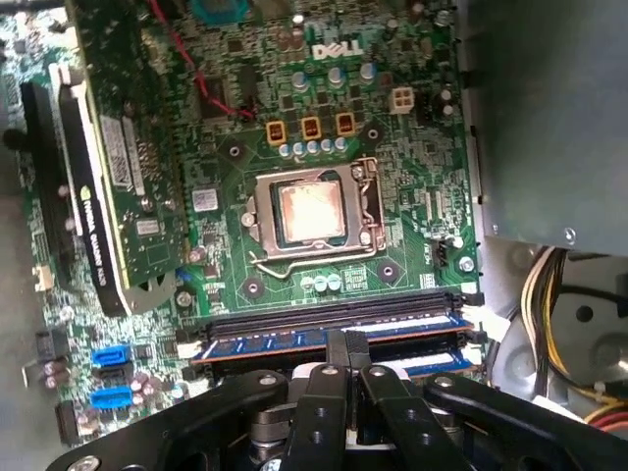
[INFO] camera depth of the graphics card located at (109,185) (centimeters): 13.9
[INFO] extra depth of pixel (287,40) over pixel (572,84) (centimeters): 7.0
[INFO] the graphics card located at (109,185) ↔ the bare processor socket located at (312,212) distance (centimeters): 10.0
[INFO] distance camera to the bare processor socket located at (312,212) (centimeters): 20.7
